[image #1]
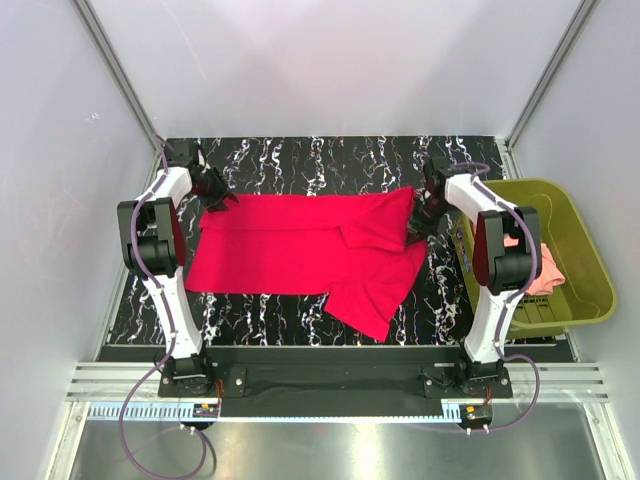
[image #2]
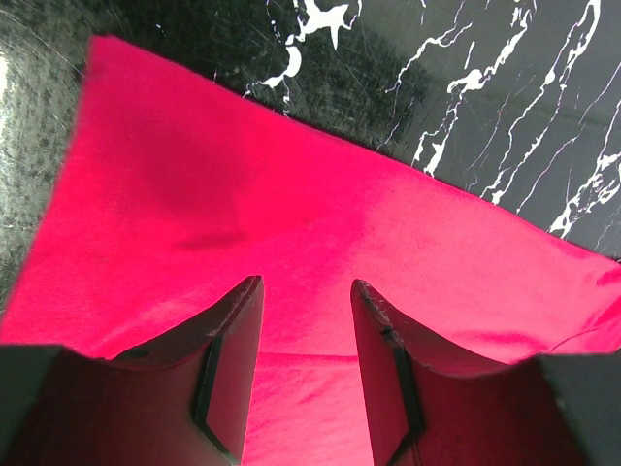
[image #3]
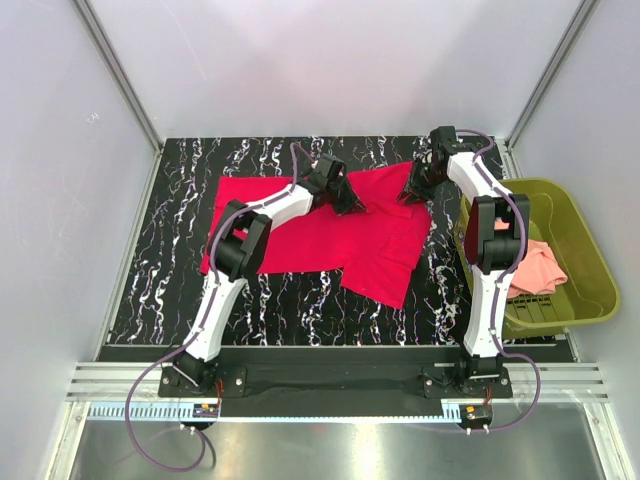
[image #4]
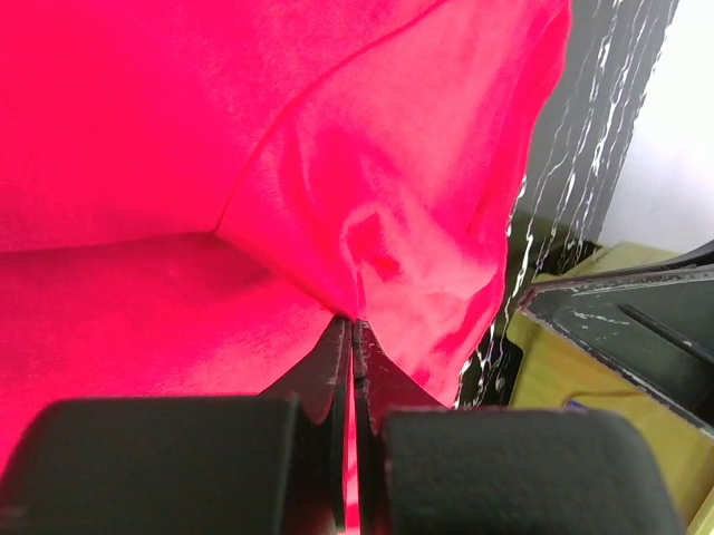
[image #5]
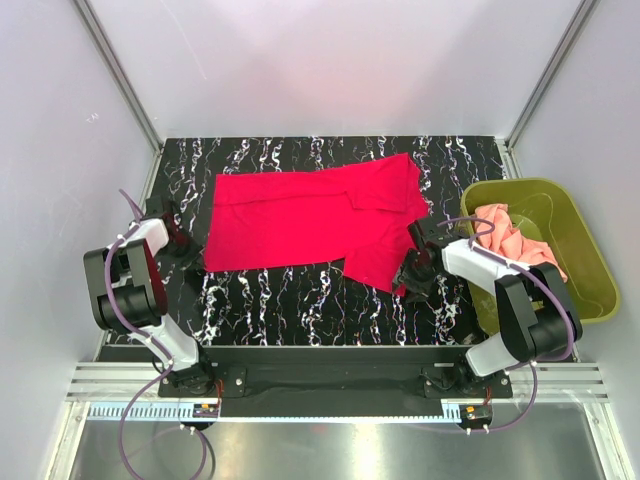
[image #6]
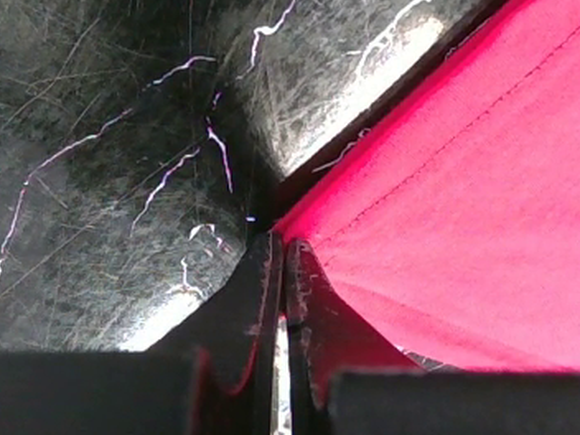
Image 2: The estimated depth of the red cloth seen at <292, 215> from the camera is 161 mm.
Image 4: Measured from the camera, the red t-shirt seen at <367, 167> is 155 mm away.
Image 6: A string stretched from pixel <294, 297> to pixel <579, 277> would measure 107 mm.
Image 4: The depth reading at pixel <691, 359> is 167 mm.
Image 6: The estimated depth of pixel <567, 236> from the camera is 169 mm.
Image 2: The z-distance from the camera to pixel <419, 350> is 78 mm.
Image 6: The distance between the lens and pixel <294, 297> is 114 mm.
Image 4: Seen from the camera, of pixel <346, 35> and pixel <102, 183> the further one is pixel <346, 35>.
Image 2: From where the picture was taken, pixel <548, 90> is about 204 mm away.
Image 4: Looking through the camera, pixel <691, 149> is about 456 mm away.
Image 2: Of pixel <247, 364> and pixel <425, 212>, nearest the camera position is pixel <247, 364>.
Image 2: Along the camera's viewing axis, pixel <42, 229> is 124 mm out.
